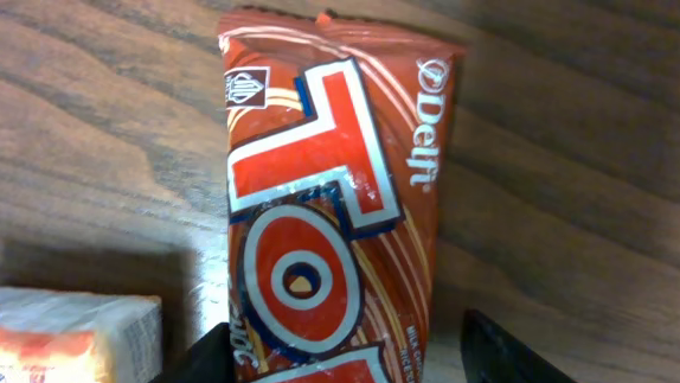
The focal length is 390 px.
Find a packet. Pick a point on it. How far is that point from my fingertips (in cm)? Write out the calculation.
Where the fingertips would meet: at (339, 353), depth ≈ 9.5 cm
Packet: at (339, 83), depth ≈ 7.9 cm
Ahead = object depth − fingertip depth = 7.9 − 9.5 = -1.6 cm
Right of the fingertips ≈ 0.0 cm
Down from the fingertips ≈ -6.1 cm
Total distance = √(ahead² + right² + down²) = √((-1.6)² + 0.0² + (-6.1)²) = 6.3 cm
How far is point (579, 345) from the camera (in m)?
0.10
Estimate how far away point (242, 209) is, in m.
0.08
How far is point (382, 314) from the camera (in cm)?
7.8
